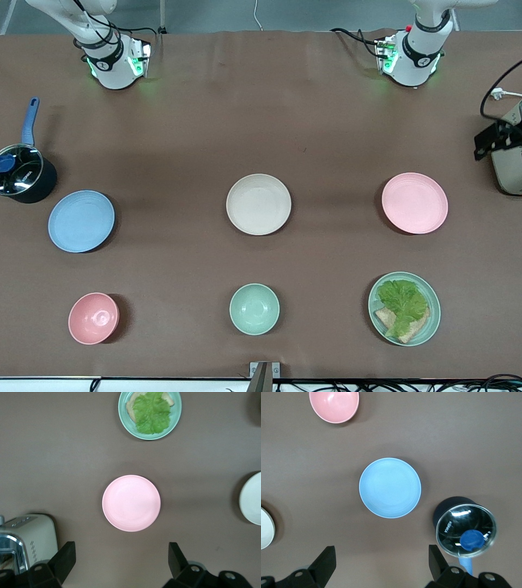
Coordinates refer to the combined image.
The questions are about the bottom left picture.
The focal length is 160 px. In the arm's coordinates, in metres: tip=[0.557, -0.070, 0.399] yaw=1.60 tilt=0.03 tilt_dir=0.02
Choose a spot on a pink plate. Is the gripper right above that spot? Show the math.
Pink plate: at (131, 503)
Going straight down, the gripper lands at: (129, 495)
Offset right in the image ≈ 0.008 m
Offset up in the image ≈ -0.026 m
Image right, in the arm's axes = (cos(yaw), sin(yaw)) = (cos(1.60), sin(1.60)) = (-0.029, 1.000)
Image up, in the arm's axes = (-sin(yaw), cos(yaw)) = (-1.000, -0.029)
Move = offset right × image right + offset up × image up = 0.008 × (-0.029, 1.000) + (-0.026) × (-1.000, -0.029) = (0.026, 0.009) m
Goal = tip + move = (0.557, -0.070) + (0.026, 0.009) = (0.583, -0.061) m
Length of the move = √(0.026² + 0.009²) = 0.028 m
Lined up (within 0.02 m)? 0.028 ≥ 0.02, so no
